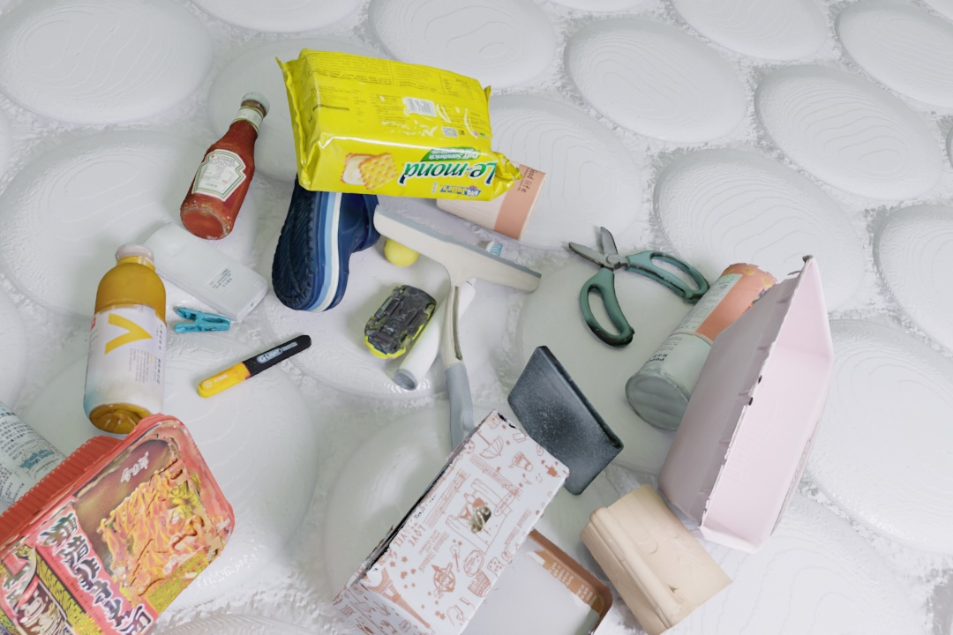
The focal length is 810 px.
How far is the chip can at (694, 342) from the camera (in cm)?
85.3
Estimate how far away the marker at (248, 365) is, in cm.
78.9
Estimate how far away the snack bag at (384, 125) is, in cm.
84.1
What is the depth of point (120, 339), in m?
0.724
